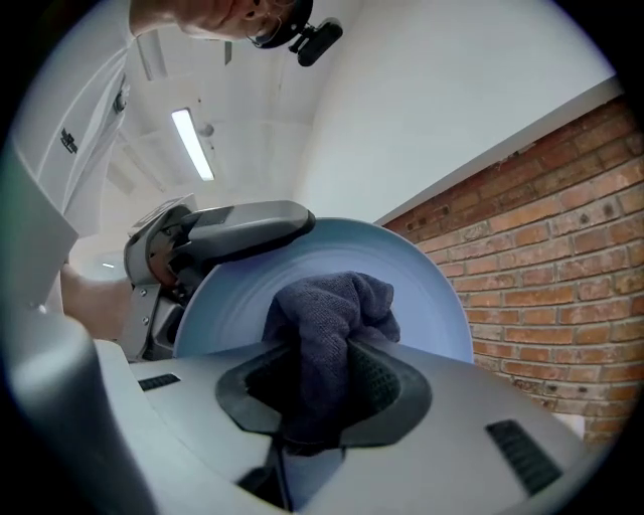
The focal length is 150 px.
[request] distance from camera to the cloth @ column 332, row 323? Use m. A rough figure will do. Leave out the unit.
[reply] 0.09
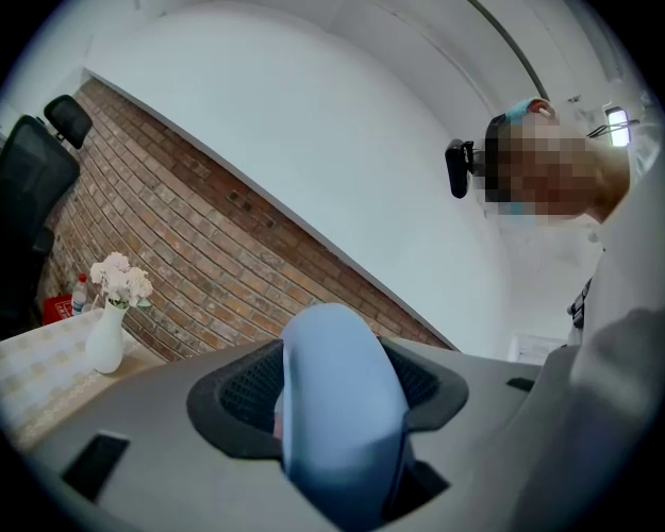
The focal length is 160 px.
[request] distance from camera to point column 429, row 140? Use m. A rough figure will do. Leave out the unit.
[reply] 0.91
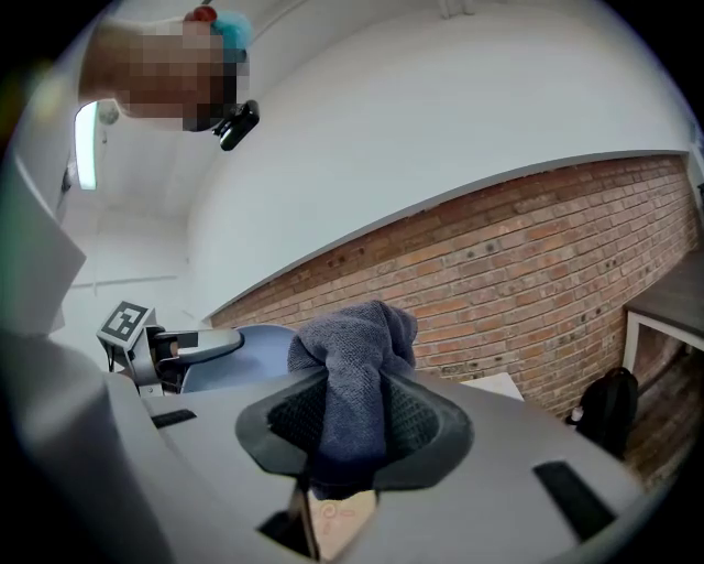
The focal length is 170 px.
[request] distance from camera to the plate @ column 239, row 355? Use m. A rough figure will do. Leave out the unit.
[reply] 0.21
